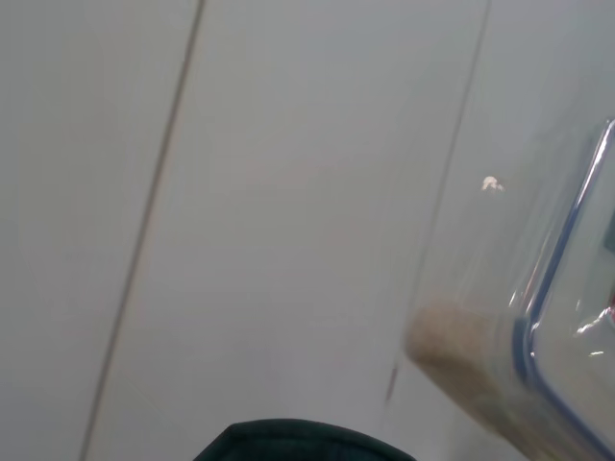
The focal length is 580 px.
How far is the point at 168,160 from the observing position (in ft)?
1.21

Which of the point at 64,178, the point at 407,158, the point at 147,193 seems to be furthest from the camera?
the point at 407,158

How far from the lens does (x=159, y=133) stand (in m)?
0.36

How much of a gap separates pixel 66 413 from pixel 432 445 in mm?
544

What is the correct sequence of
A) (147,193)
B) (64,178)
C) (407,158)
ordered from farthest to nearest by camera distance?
(407,158) > (147,193) > (64,178)

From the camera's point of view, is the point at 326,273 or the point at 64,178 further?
the point at 326,273

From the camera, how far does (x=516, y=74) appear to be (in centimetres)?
74.3

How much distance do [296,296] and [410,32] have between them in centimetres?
26.9

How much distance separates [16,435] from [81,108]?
0.19 metres

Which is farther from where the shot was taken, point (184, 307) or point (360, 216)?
point (360, 216)

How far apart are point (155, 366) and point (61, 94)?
0.605 feet

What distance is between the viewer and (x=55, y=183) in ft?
1.04

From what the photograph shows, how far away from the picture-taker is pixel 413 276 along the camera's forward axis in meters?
0.64

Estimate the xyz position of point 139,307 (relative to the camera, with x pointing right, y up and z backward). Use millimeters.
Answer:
(-103, -48, -375)

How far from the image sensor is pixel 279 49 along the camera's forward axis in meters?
0.42

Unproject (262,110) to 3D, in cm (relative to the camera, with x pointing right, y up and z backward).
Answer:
(-2.8, 8.8, -42.3)

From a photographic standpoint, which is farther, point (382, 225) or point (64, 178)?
point (382, 225)

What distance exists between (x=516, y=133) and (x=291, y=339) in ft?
1.51

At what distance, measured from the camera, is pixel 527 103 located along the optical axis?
2.574 ft

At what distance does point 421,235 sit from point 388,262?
0.07 meters

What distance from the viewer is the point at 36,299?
322 mm

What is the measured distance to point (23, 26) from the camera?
0.29m

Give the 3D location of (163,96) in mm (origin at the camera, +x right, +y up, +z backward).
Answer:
(-84, 83, -358)
